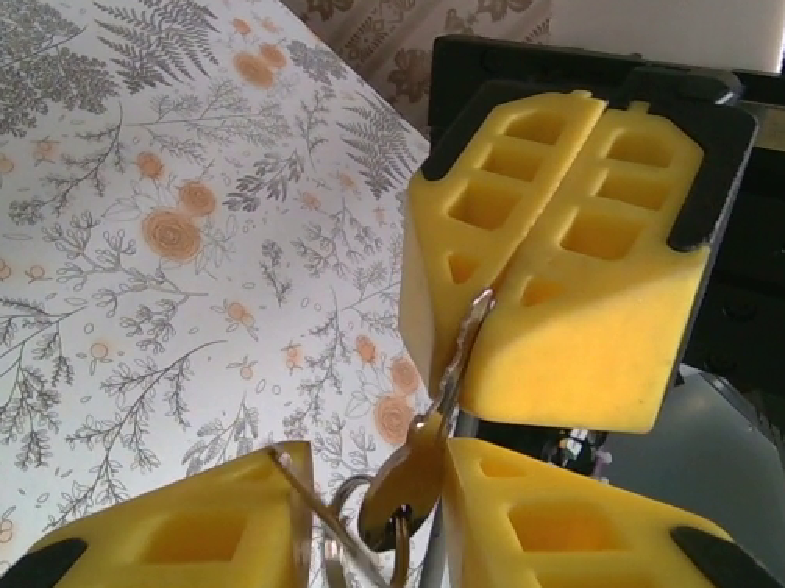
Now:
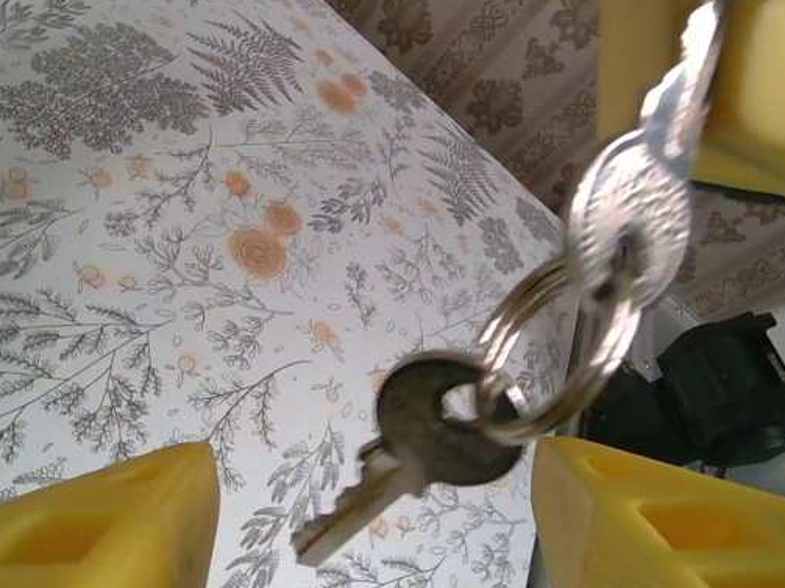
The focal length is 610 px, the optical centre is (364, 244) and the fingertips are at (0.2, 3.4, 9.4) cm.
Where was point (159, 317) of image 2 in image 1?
[70, 306]
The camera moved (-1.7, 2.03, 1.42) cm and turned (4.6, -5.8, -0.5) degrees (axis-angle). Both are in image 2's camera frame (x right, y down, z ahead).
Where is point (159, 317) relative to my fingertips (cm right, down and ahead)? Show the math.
Same point in image 1: (70, 306)
Lens distortion: small
Without the rotation = (70, 306) rotated by (-4.6, 5.8, 0.5) degrees = (139, 350)
Disparity in y = 350 − 317 = 33 px
Pixels from centre = 350 − 244 = 106 px
Depth = (focal length × move down − pixels from centre × move ahead) / disparity = (610 × 2.03 − 106 × 1.42) / 33 = (1238.3 − 150.52) / 33 = 1087.78 / 33 = 33.0 cm
Right of the camera = (x − centre x) × depth / focal length = (159 − 364) × 33.0 / 610 = -11.1 cm
Down from the camera = (y − centre y) × depth / focal length = (317 − 244) × 33.0 / 610 = 3.9 cm
From the fingertips = (right, down, depth) − fingertips = (-11.1, 3.9, 33.0) − (0.2, 3.4, 9.4) = (-11.3, 0.5, 23.6) cm
Is that point where the fingertips would close? no
